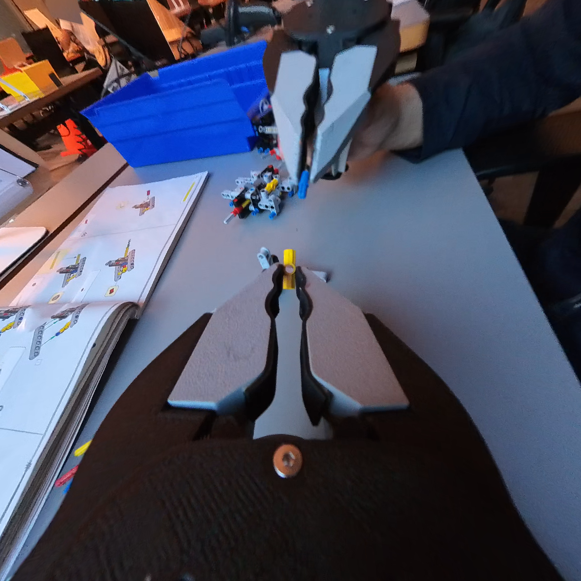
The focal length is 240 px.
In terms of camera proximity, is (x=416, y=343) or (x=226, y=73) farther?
(x=226, y=73)

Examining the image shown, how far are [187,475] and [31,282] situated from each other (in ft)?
1.336

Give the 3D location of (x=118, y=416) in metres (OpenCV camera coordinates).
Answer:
(-0.043, 0.032, 0.061)

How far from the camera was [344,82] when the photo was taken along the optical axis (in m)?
0.147

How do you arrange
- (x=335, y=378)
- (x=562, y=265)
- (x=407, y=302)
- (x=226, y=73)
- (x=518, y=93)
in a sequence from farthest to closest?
(x=226, y=73) > (x=518, y=93) > (x=562, y=265) > (x=407, y=302) > (x=335, y=378)

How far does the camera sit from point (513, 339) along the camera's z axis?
159 mm

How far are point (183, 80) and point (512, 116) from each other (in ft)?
1.934

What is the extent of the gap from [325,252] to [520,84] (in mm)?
276

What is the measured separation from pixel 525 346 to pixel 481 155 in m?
0.278

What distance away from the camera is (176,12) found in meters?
2.512

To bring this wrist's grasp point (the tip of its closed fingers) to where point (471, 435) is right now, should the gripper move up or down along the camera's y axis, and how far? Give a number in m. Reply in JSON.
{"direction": "down", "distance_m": 0.049}

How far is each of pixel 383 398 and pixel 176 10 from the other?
4033mm

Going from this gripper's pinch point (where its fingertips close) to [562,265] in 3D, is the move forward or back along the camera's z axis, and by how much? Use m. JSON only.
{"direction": "forward", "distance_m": 0.060}

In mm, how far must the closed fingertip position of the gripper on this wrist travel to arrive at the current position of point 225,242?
158

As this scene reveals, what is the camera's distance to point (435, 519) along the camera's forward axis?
4.2 centimetres

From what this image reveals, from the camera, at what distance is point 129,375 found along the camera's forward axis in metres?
0.203

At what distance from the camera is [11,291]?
31.4cm

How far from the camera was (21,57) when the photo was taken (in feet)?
9.965

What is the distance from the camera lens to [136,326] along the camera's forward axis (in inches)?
9.26

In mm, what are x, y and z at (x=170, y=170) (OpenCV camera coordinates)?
(-218, -218, 444)

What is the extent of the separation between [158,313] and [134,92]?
1.732ft

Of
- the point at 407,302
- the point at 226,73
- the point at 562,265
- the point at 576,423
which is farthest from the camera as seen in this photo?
the point at 226,73

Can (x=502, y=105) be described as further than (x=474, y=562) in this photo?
Yes

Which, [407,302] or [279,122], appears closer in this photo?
[279,122]

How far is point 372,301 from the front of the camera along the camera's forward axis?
0.198m

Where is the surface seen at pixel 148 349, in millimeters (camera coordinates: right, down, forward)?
(-125, 52, 215)

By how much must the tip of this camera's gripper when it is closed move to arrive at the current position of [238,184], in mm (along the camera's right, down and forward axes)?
(-69, -126, 174)
